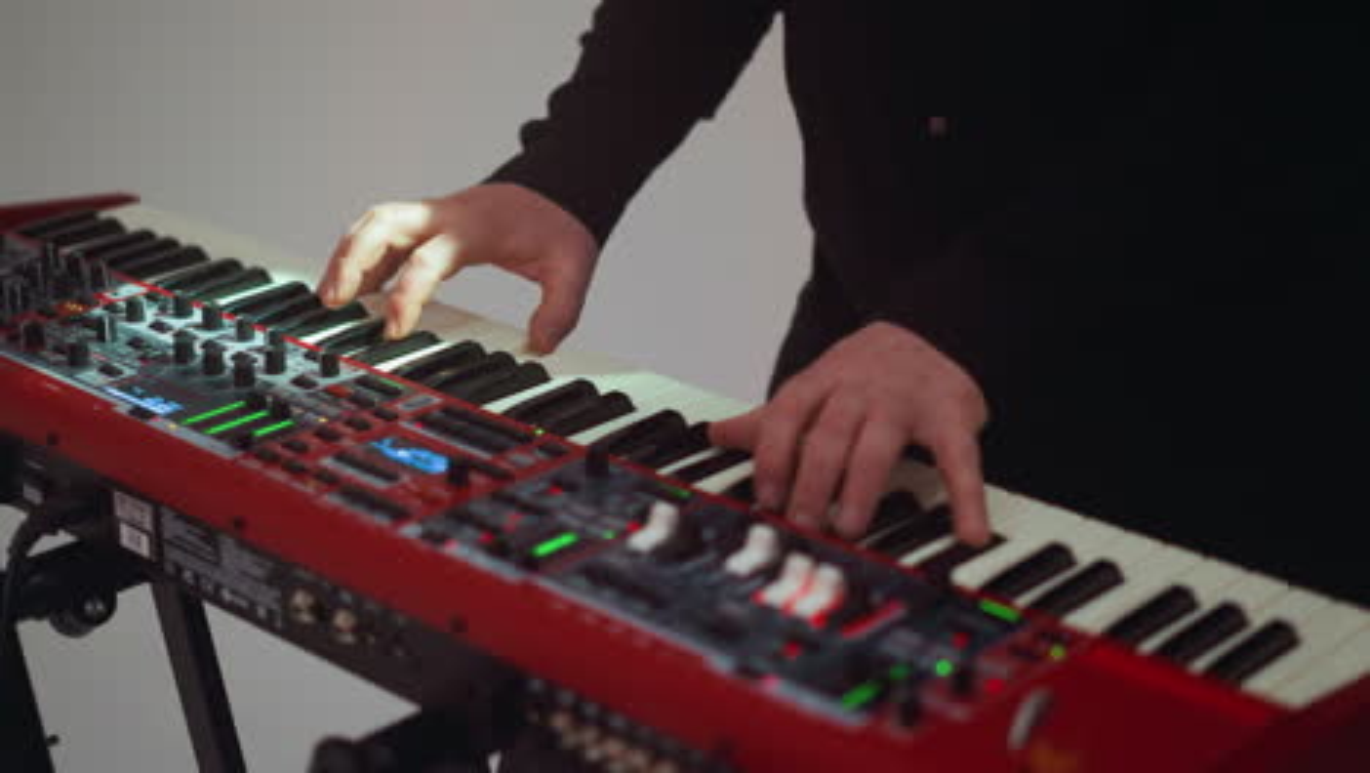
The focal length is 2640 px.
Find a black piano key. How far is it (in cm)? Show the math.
Location: (1151, 616)
Opposite edges: (1110, 636), (1192, 592)
Size in pixels = sqrt((1192 - 1110)^2 + (636 - 592)^2) = 93 px
Real size: about 6.5 cm
Depth = focal length * real size / size in pixels = 2640 * 6.5 / 93 = 184.5 cm
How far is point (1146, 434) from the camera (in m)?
2.390
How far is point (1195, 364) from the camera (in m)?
2.366
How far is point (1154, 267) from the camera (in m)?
2.059
